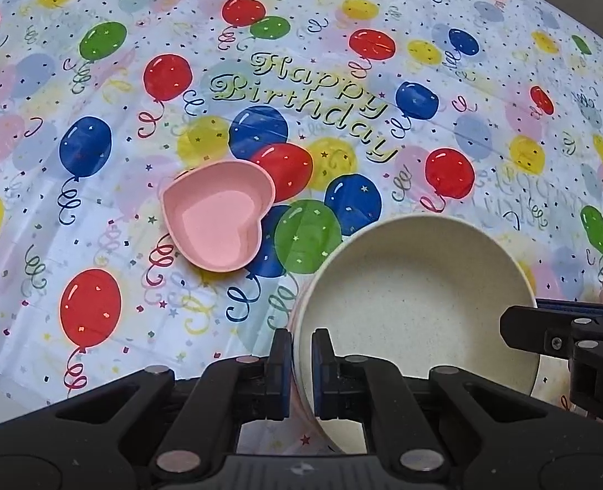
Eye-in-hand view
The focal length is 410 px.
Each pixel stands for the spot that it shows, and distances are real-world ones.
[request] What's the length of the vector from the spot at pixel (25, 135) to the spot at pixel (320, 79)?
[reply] Roughly 0.246 meters
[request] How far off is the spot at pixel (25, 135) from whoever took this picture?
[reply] Roughly 0.267 meters
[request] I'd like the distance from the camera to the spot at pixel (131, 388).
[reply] Roughly 0.085 meters
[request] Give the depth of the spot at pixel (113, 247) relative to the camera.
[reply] Roughly 0.246 meters
